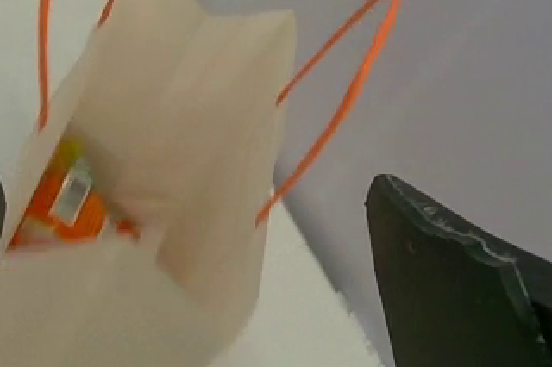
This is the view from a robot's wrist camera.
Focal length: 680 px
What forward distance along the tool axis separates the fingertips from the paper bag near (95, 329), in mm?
22 mm.
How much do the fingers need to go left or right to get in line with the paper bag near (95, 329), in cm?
Left by 4.1 cm.
